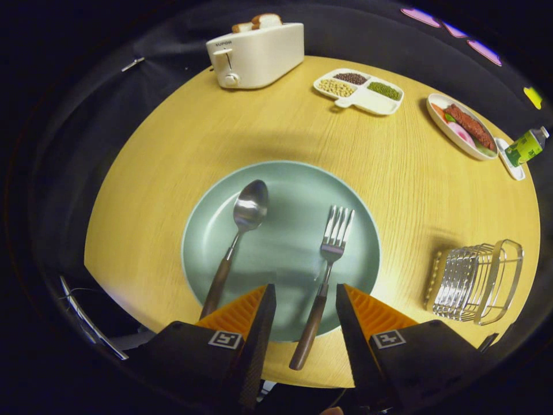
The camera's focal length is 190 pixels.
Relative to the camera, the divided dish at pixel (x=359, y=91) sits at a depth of 25.9 cm.
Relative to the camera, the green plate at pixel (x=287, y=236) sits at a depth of 20.2 cm.
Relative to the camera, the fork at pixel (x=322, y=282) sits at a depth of 16.8 cm.
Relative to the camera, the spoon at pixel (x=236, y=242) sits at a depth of 20.0 cm.
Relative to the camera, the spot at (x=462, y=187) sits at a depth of 18.3 cm.
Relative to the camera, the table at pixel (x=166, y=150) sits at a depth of 28.8 cm.
